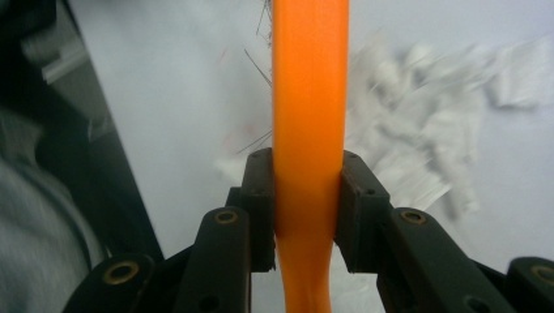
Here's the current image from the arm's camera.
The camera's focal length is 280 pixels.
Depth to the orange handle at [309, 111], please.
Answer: 8.3 centimeters
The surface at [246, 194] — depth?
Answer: 7.7 centimeters
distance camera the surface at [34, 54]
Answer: 30.8 centimeters
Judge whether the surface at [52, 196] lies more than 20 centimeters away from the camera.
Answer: yes
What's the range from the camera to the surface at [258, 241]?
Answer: 7.9 centimeters
